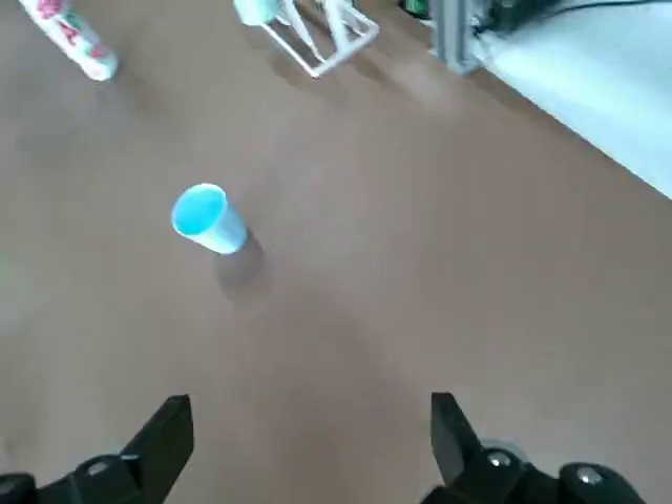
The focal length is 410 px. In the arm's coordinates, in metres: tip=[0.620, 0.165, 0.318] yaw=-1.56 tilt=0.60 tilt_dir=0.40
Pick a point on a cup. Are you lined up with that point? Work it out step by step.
Cup: at (221, 226)
Where the gripper would land if lowered vertically: (407, 424)
Offset right in the picture ≈ -0.207 m
Offset up in the picture ≈ 0.232 m
Picture right, in the arm's axes = (cos(yaw), sin(yaw)) = (cos(-1.56), sin(-1.56)) = (0.011, -1.000)
Picture up, in the arm's axes = (-sin(yaw), cos(yaw)) = (1.000, 0.011)
Move = offset right × picture right + offset up × picture up = -0.207 × (0.011, -1.000) + 0.232 × (1.000, 0.011) = (0.230, 0.210) m
New position = tip + move = (0.620, 0.165) + (0.230, 0.210) = (0.850, 0.375) m
Distance to move = √(0.230² + 0.210²) = 0.311 m
Lined up (within 0.02 m)? 0.311 ≥ 0.02, so no
